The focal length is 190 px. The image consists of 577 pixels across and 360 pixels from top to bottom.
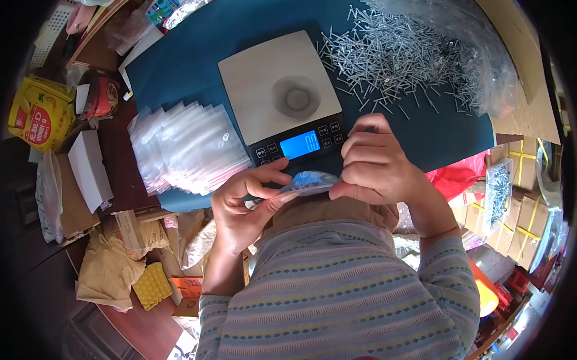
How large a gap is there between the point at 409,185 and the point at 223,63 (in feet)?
1.064

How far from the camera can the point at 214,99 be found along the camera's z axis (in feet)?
0.986

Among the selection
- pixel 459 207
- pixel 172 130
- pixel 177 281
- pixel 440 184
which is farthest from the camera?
pixel 177 281

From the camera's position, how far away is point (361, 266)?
21.1 centimetres

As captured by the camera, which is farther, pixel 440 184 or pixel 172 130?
pixel 440 184

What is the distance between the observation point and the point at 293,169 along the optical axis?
32.1cm

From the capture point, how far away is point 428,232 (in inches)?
9.83

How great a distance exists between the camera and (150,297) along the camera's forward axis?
76.5cm

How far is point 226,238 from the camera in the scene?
20.6 centimetres

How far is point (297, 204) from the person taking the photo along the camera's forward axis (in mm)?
372

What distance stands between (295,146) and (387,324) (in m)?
0.286

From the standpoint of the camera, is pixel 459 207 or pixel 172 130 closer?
pixel 172 130

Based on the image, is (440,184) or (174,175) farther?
(440,184)

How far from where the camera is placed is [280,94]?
0.858ft

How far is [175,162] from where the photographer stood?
1.026ft

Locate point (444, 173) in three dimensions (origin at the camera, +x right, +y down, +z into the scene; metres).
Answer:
(0.640, -0.026, 0.577)

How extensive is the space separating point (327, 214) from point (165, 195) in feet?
1.114

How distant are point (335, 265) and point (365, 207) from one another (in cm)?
16.1

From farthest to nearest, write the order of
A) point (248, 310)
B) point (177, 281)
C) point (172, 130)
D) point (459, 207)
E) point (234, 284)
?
point (177, 281), point (459, 207), point (172, 130), point (234, 284), point (248, 310)

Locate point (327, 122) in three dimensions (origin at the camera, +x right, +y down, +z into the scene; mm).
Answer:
(61, -91, 284)

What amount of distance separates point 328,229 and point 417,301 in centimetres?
19.1

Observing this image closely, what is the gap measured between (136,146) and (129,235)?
43.6 centimetres

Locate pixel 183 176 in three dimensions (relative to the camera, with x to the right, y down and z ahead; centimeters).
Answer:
(-19.7, -0.5, 31.7)
